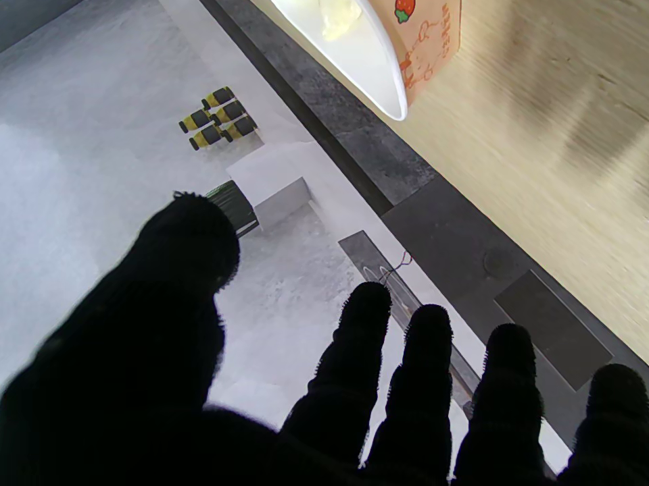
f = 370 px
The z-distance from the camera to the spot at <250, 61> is sixty-two centimetres.
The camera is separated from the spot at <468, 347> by thirty-nine centimetres.
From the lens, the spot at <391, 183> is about forty-eight centimetres away.
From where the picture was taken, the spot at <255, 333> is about forty-five centimetres away.
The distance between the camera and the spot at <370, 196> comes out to forty-eight centimetres.
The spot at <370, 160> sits fifty centimetres from the camera.
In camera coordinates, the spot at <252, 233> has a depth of fifty centimetres.
